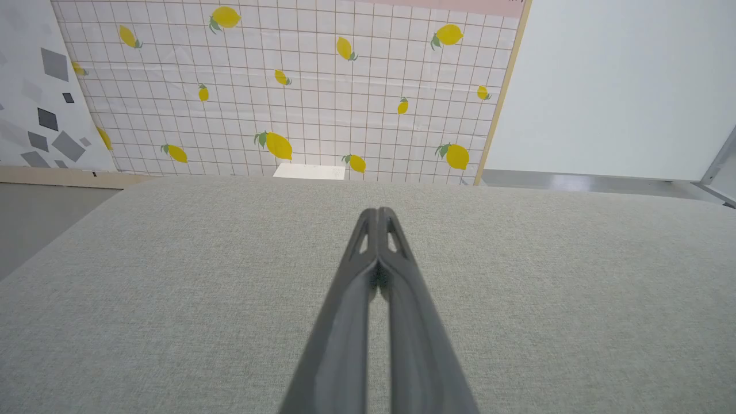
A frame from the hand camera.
How far does point <528, 294> lie from the point of view of this shot?
=> 0.260 meters.
closest to cam between point <559, 372> and point <526, 31>?
=> Point <559, 372>.
Compare point <156, 271> with point <667, 131>: which one is closer to the camera?
=> Point <156, 271>.
How far is point <225, 66> from me, looking through this camera?
=> 0.800 meters.
Estimate the distance between the camera and point <516, 279>.
=> 0.276 meters.
From point <225, 66>, how far is point <516, 279>?
=> 0.883 meters.
